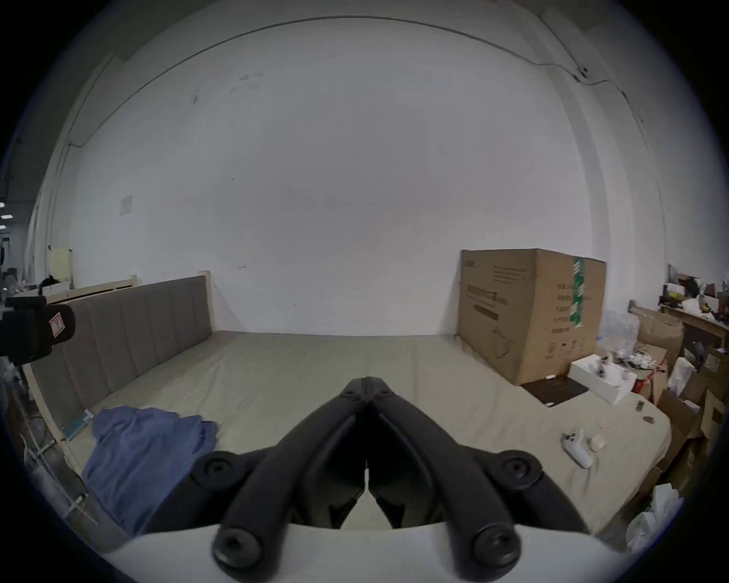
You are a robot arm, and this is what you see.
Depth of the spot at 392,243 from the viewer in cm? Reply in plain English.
Roughly 111.6 cm.
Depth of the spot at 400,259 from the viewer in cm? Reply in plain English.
Roughly 113.2 cm.
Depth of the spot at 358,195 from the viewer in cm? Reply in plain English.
Roughly 107.0 cm.
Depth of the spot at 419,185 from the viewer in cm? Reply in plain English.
Roughly 106.5 cm.
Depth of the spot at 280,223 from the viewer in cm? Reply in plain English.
Roughly 108.3 cm.
